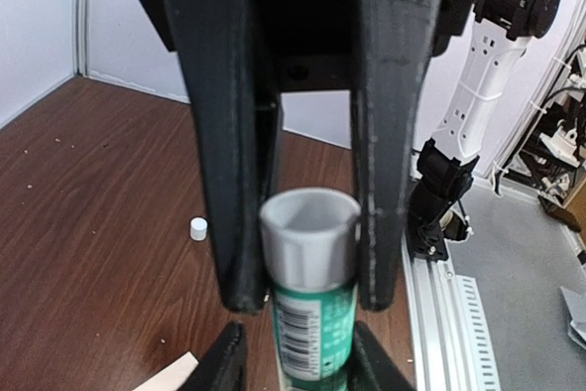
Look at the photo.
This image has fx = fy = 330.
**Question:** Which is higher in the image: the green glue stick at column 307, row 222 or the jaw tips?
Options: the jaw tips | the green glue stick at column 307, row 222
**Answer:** the green glue stick at column 307, row 222

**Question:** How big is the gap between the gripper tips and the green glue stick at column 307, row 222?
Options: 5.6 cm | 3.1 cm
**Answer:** 5.6 cm

